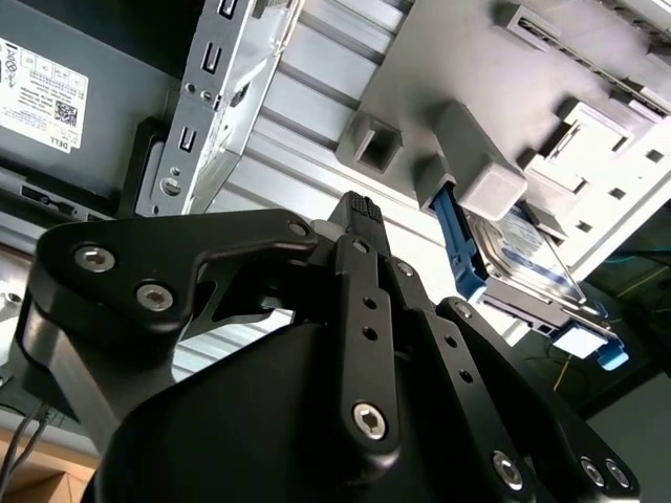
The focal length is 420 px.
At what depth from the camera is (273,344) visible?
8.1 cm

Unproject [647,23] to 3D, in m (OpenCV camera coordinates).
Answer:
(0.215, -0.156, 0.282)

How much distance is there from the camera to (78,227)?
0.078 m

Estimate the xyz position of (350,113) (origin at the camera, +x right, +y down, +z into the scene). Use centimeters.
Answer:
(1.4, -11.4, 34.6)

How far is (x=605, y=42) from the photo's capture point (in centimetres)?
30.1

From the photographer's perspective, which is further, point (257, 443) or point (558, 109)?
point (558, 109)

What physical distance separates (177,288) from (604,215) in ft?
1.381

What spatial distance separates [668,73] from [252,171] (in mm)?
339

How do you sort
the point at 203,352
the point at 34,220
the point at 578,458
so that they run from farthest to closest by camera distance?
the point at 203,352
the point at 34,220
the point at 578,458

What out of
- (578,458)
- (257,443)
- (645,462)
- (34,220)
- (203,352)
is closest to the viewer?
(257,443)

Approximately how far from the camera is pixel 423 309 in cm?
10.7

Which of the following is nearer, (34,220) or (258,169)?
(34,220)

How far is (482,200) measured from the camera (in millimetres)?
224

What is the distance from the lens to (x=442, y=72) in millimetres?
320

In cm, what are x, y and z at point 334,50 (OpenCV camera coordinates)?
(0.1, -15.4, 32.0)

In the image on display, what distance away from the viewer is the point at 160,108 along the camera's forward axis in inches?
7.53

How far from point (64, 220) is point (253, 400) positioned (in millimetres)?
202

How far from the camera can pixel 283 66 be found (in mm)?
328

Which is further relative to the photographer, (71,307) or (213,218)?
(213,218)

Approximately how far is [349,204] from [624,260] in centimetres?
152.5

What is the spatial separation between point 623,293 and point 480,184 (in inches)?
60.46

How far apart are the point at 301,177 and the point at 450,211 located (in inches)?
5.57

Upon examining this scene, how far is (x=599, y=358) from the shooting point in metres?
0.264
